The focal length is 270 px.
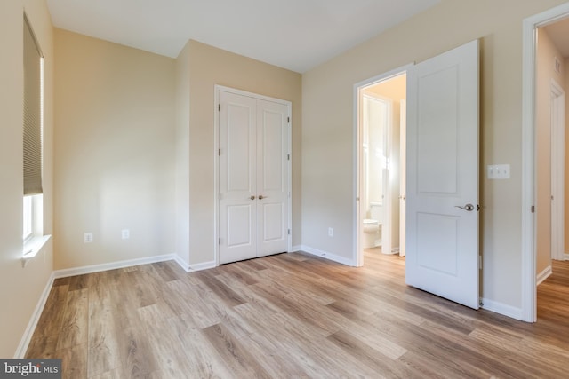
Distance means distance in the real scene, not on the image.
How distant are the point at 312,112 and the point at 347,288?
259 cm

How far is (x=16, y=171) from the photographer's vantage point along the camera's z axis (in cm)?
164

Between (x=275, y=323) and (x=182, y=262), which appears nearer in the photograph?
(x=275, y=323)

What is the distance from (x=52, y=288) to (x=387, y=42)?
14.5ft

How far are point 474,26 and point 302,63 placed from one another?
215cm

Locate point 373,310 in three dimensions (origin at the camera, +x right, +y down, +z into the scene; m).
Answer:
(0.76, 1.03, 2.27)

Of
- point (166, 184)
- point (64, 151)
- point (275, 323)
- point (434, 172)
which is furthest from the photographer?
point (166, 184)

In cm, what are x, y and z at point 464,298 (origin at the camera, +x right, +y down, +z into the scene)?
(156, 95, 231)

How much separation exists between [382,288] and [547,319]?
122 cm

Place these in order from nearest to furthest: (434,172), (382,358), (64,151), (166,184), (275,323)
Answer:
(382,358) → (275,323) → (434,172) → (64,151) → (166,184)

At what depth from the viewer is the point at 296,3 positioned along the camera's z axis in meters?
2.59

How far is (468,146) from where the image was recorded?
88.9 inches

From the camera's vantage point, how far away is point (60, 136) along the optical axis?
3.03 meters

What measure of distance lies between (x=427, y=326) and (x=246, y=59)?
3.67 meters

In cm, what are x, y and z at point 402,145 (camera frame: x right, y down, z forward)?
(174, -66, 394)

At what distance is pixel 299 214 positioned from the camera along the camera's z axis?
425cm

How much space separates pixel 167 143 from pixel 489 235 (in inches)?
149

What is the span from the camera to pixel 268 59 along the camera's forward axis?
3764mm

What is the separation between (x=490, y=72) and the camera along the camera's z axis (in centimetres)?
224

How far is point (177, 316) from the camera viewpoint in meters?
2.17

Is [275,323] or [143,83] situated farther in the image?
[143,83]

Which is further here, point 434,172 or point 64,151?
point 64,151

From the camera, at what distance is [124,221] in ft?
11.2
